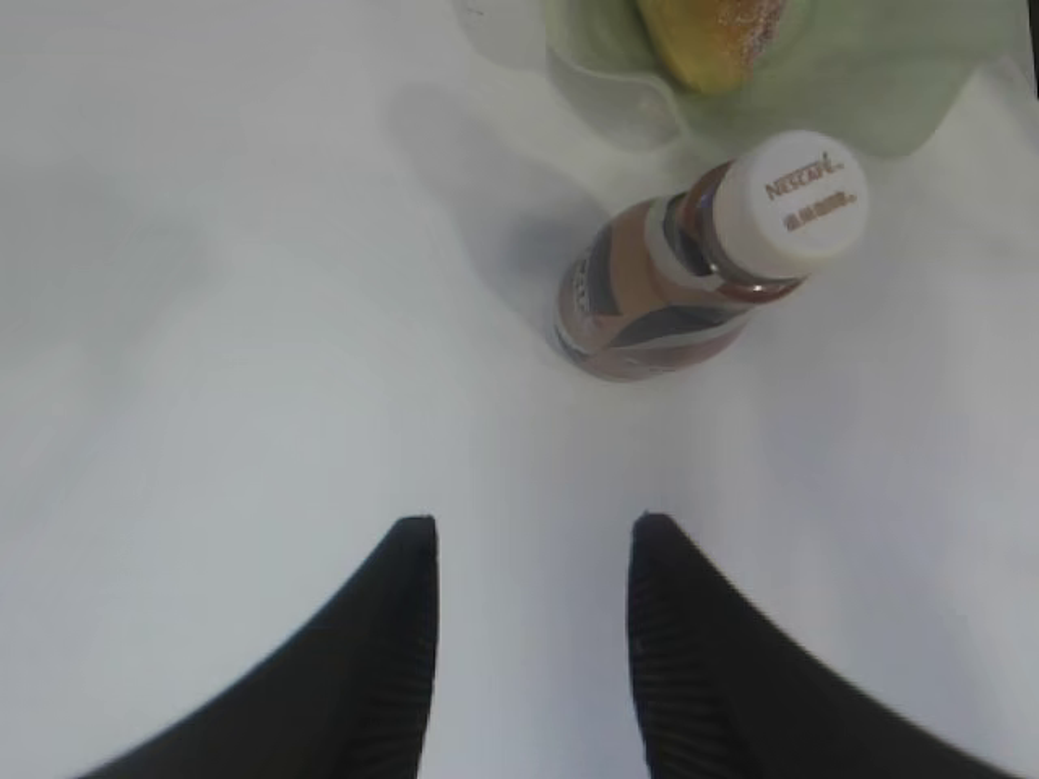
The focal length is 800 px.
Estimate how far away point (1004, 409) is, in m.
0.372
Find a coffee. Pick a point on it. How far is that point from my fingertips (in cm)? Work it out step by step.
Where the fingertips would meet: pixel (535, 573), depth: about 12.0 cm
Coffee: pixel (682, 284), depth: about 22.2 cm
Forward = object depth - fingertip depth = 22.2 - 12.0 = 10.2 cm
Right of the fingertips: about 4.3 cm
Down from the fingertips: about -5.3 cm
Distance = sqrt(forward^2 + right^2 + down^2) = sqrt(10.2^2 + 4.3^2 + (-5.3)^2) = 12.3 cm
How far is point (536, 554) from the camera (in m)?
0.329
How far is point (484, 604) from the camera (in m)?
0.323
